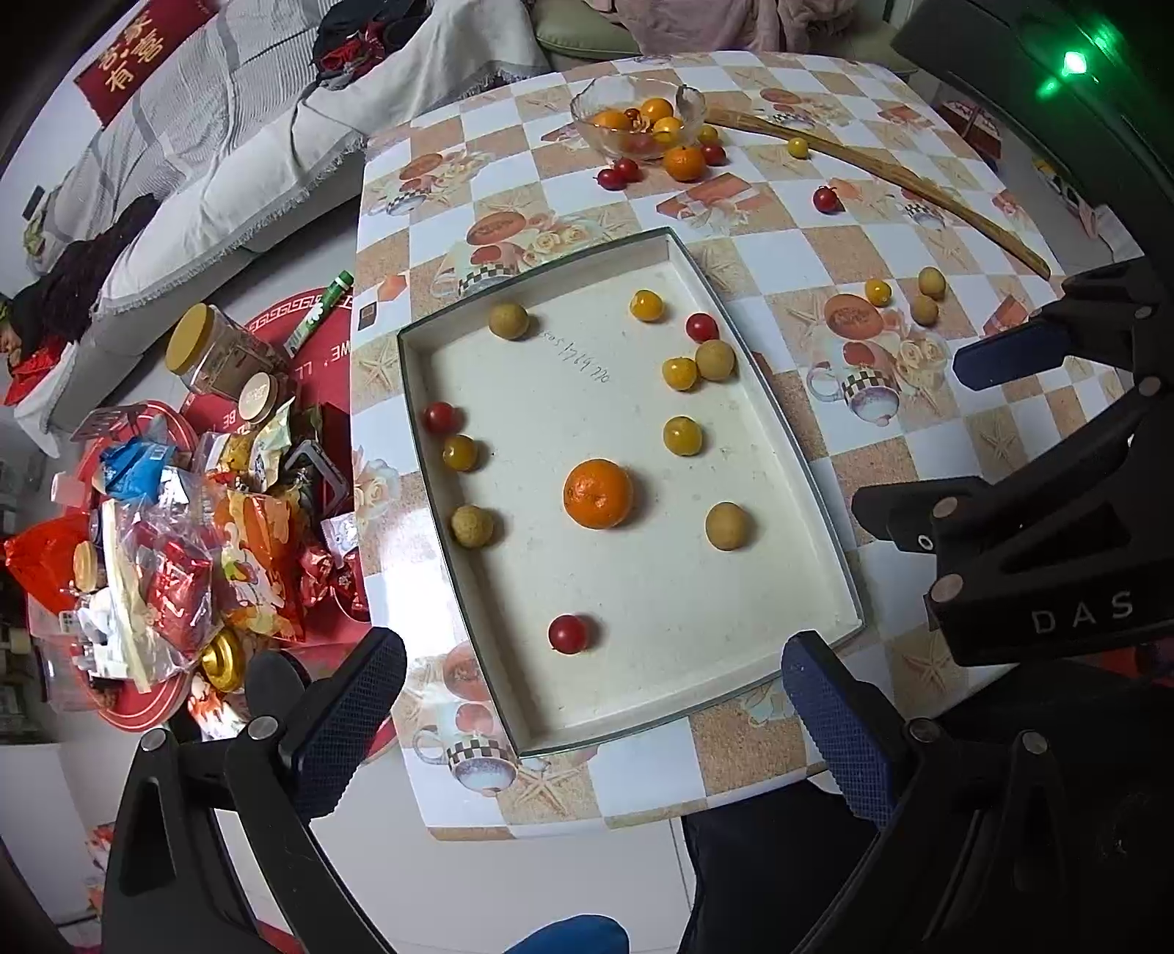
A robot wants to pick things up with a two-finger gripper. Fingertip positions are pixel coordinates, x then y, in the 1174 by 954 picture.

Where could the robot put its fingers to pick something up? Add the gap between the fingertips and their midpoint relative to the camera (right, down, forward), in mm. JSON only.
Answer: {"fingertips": [[801, 195], [845, 215]], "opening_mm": 44, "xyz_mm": [205, -261, 297]}

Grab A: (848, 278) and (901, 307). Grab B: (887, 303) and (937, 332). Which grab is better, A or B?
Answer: A

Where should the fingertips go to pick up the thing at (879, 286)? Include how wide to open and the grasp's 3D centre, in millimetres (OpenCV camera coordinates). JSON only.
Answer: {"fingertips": [[859, 311], [892, 282]], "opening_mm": 57, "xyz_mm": [223, -160, 276]}

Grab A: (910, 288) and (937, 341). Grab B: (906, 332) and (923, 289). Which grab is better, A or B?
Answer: A

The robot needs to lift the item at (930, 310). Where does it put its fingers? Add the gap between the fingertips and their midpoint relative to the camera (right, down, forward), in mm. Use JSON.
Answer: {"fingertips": [[900, 294], [940, 334]], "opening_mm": 46, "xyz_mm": [263, -149, 268]}

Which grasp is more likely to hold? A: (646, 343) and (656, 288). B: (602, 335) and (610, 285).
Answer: A

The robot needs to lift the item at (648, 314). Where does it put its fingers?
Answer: [[638, 347], [655, 284]]

